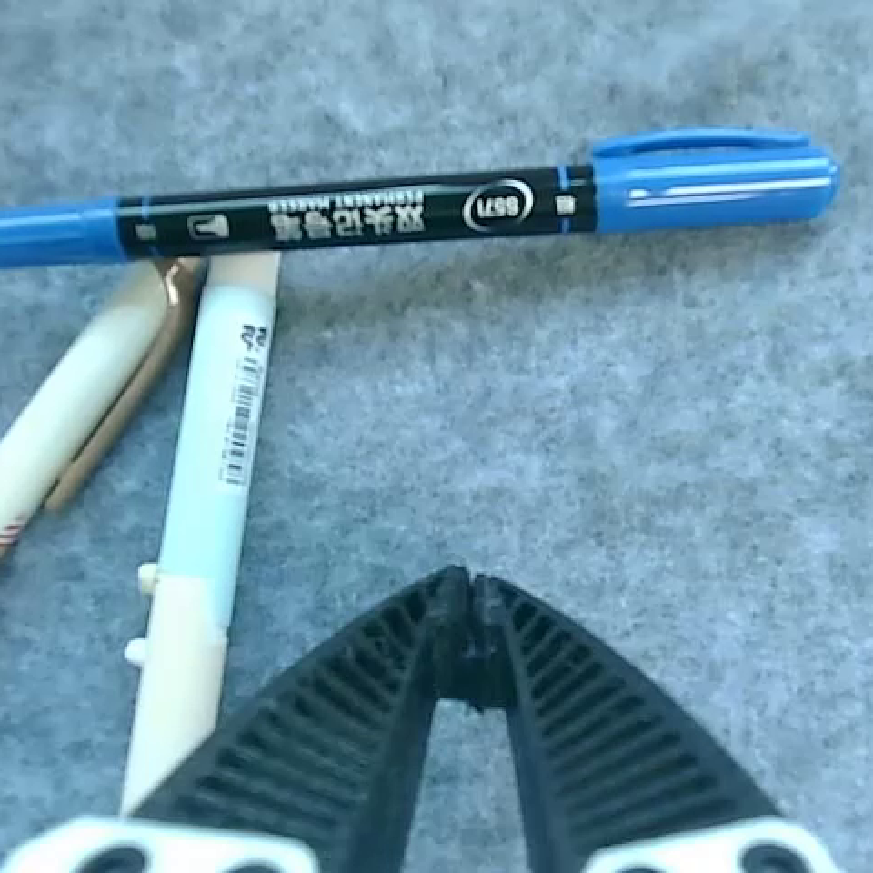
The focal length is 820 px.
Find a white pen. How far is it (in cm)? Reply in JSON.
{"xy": [180, 655], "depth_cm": 13.0}
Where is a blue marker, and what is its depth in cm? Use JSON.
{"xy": [664, 180], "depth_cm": 13.2}
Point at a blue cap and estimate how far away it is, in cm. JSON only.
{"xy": [62, 231], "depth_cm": 12.9}
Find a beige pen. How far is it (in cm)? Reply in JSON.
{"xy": [79, 410], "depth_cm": 14.0}
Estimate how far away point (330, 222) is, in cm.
13.0
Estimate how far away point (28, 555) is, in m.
0.145
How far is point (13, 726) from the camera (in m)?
0.141
